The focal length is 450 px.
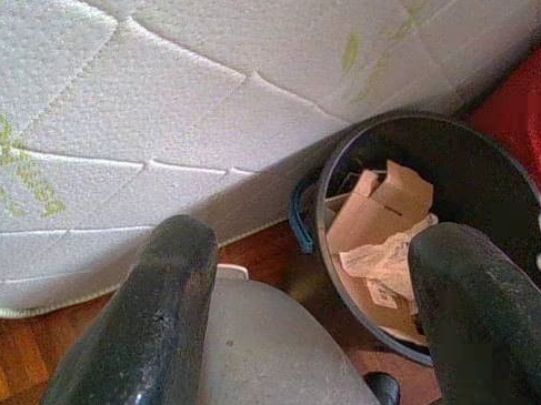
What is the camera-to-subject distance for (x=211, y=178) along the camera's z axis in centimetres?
43.2

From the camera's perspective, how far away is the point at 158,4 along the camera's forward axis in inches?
8.17

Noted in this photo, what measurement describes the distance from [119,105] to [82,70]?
4.0cm

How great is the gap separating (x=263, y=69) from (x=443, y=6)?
152 millimetres

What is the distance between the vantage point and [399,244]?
602 mm

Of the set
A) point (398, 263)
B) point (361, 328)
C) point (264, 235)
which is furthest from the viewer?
point (264, 235)

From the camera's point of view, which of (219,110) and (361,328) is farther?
(361,328)

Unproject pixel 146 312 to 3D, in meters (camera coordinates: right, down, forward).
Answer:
(-0.018, 0.016, 0.064)

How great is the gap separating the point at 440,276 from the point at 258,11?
0.20m

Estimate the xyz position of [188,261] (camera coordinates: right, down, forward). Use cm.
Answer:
(-1.4, 1.0, 7.9)

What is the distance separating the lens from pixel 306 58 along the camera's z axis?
0.31m

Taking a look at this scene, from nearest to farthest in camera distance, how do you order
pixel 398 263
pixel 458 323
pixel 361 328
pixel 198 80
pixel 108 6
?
pixel 458 323 < pixel 108 6 < pixel 198 80 < pixel 361 328 < pixel 398 263

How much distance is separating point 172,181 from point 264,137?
8.9 cm

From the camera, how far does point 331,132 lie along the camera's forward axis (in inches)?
18.79

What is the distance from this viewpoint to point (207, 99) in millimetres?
299

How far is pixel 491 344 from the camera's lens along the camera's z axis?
64 millimetres

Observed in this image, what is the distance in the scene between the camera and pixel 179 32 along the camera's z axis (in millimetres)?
230

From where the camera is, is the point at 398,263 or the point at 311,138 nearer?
the point at 311,138

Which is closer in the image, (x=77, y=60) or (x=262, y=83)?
(x=77, y=60)

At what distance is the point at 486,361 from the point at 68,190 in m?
0.32

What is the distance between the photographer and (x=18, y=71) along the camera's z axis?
8.05 inches

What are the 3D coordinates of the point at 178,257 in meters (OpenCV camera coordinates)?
(-0.016, 0.010, 0.079)

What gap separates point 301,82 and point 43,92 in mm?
182
